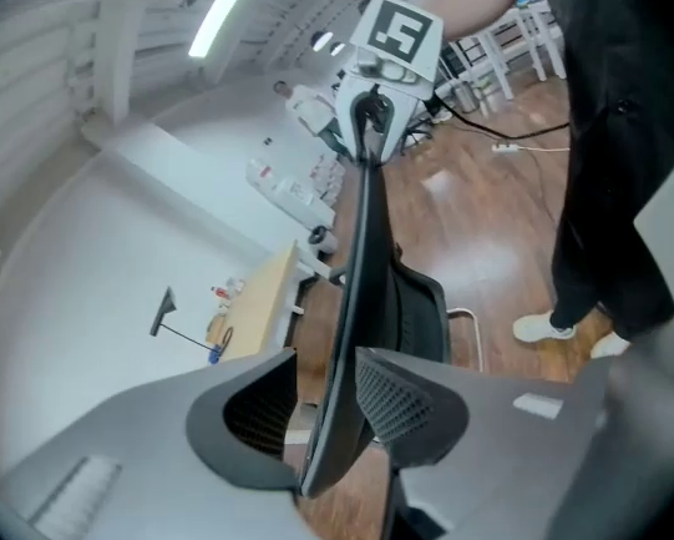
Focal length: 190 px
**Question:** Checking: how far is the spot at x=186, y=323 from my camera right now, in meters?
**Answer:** 1.26

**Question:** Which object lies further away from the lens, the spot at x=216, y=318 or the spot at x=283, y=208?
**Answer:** spot at x=283, y=208

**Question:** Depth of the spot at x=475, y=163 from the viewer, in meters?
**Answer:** 1.18

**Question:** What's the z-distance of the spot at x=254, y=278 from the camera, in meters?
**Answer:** 1.27

